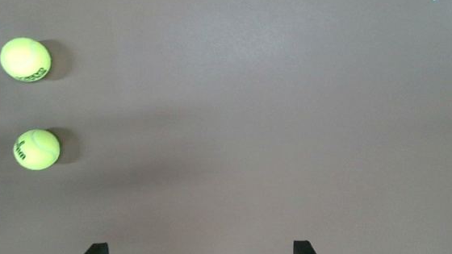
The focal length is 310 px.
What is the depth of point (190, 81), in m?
0.560
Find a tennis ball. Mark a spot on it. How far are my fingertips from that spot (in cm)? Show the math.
Where the fingertips would meet: at (201, 247), depth ~ 16.4 cm
Tennis ball: at (25, 60), depth ~ 47.1 cm
Forward = object depth - fingertip depth = 47.1 - 16.4 = 30.7 cm
Right of the fingertips ~ -28.9 cm
Down from the fingertips ~ -17.2 cm
Straight-line distance = sqrt(forward**2 + right**2 + down**2) = sqrt(30.7**2 + (-28.9)**2 + (-17.2)**2) = 45.5 cm
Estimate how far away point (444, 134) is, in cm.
62.6
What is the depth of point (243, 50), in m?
0.558
